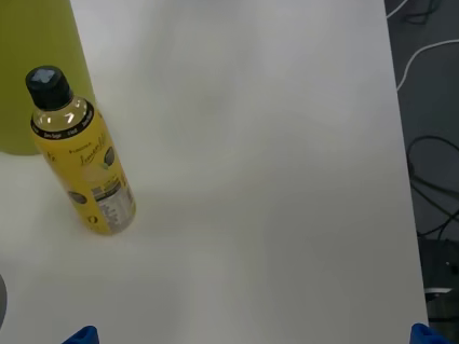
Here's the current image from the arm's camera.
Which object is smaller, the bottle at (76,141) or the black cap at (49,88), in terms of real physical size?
The black cap

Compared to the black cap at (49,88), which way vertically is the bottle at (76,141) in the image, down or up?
Down

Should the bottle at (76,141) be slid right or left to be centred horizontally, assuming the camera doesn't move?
Right

